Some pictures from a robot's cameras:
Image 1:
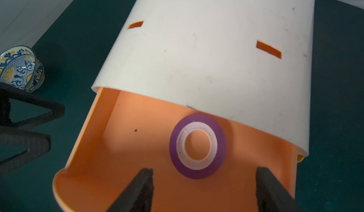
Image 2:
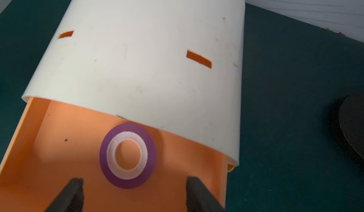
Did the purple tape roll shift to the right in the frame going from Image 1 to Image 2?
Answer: no
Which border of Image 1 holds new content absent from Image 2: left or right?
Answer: left
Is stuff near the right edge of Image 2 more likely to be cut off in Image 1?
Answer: yes
